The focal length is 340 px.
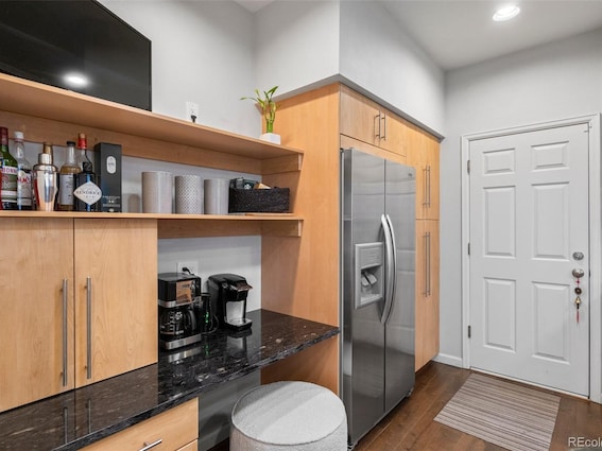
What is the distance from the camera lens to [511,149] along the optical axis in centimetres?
294

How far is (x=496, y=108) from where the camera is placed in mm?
3024

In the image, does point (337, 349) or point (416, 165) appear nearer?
point (337, 349)

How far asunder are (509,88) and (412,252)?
1724 mm

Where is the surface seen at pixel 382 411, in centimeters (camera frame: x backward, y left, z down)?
(-223, -54, 122)

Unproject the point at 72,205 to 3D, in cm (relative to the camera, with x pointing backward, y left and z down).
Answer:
(-128, 87, -8)

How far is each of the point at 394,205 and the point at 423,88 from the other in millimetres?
1169

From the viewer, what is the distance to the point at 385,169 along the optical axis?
223 cm

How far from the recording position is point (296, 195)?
2.16 m

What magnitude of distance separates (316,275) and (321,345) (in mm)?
418

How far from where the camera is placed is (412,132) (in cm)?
281

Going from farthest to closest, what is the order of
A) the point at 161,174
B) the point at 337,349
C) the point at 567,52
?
the point at 567,52 → the point at 337,349 → the point at 161,174

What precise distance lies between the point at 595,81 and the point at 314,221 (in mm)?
2468

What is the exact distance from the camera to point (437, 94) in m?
3.14

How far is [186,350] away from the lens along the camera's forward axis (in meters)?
1.57

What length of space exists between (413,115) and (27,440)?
2.82 m

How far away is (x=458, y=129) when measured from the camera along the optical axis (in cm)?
323

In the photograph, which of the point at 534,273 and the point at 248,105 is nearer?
the point at 248,105

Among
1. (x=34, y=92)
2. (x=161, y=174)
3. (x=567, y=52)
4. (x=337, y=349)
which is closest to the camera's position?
(x=34, y=92)

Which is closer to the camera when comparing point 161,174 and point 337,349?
point 161,174

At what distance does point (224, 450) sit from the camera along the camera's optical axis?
2038 mm

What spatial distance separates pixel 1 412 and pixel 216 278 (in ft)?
3.42

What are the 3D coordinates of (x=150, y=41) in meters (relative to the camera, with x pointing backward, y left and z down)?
(-1.64, 0.73, -0.89)
